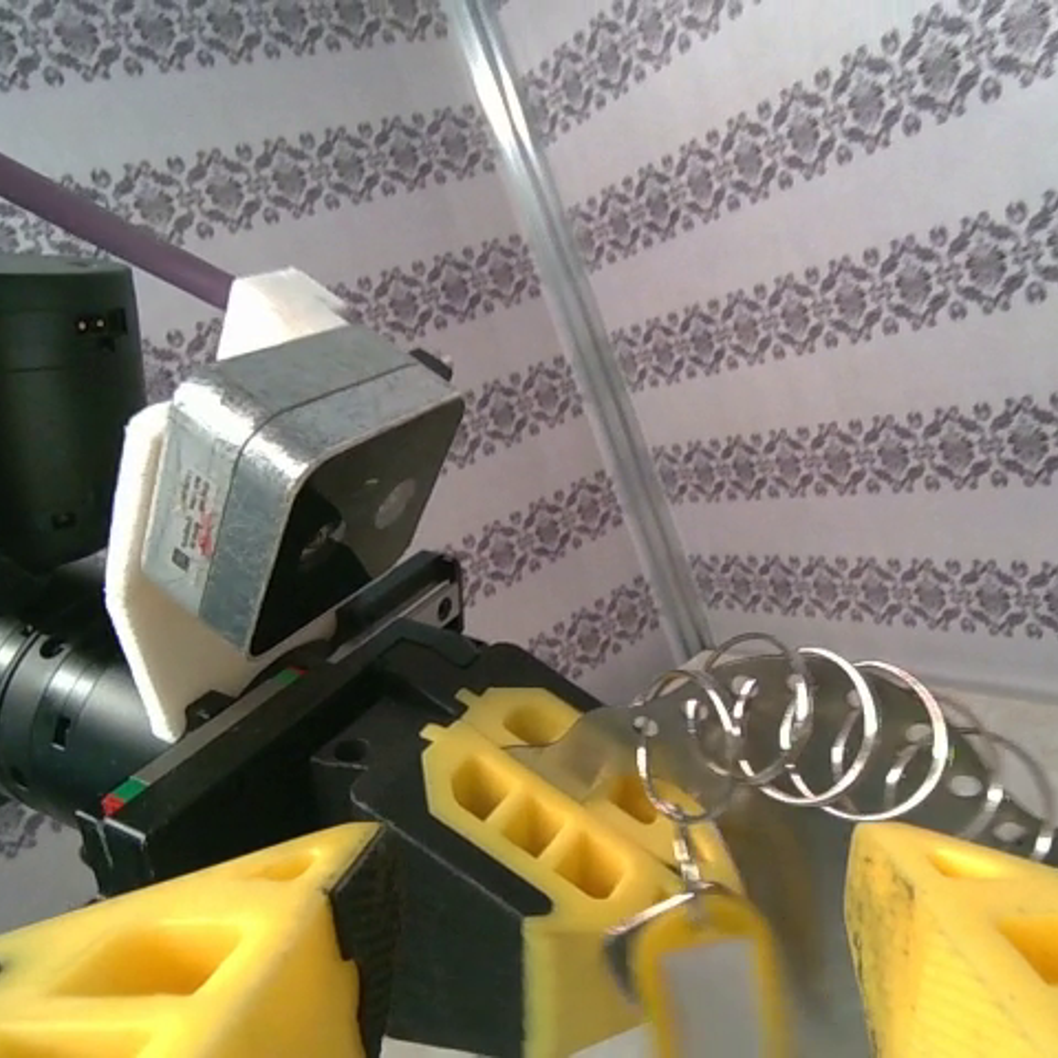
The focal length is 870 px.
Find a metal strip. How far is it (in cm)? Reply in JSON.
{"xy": [525, 175], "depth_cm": 90.4}
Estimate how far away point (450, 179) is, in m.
0.875
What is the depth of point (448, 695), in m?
0.164
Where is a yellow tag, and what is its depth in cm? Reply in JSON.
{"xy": [708, 986], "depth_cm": 14.0}
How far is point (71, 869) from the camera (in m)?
0.681
